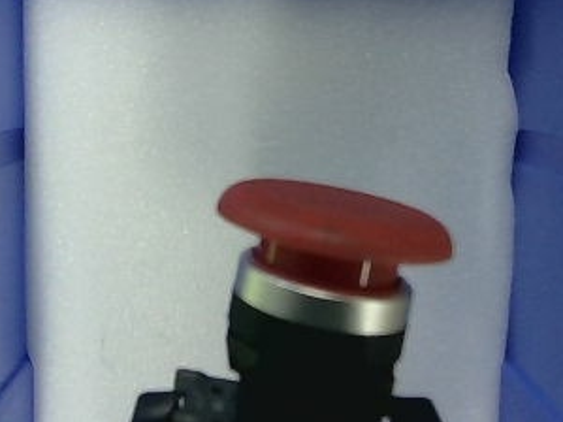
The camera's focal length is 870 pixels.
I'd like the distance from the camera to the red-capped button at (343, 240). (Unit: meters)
around 0.146 meters
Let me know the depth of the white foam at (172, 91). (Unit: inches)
around 12.1 inches
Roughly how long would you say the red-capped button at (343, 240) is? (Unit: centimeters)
around 4.0 centimeters
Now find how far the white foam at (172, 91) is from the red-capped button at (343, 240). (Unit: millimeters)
around 169 millimeters
